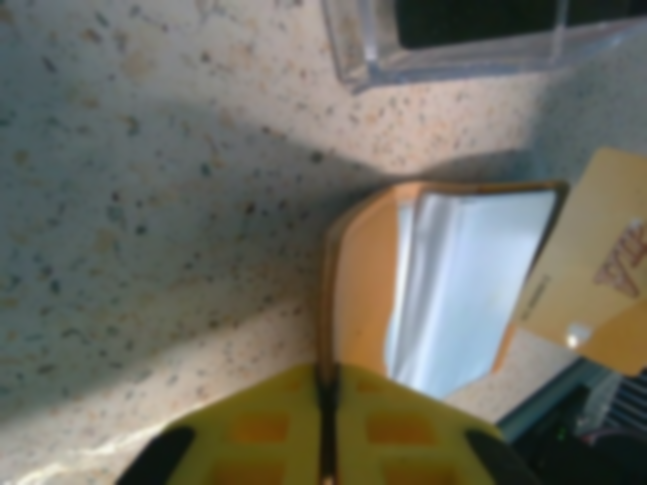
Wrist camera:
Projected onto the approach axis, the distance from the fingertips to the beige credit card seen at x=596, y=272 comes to seven centimetres.
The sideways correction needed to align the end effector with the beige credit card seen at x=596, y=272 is eleven centimetres right.
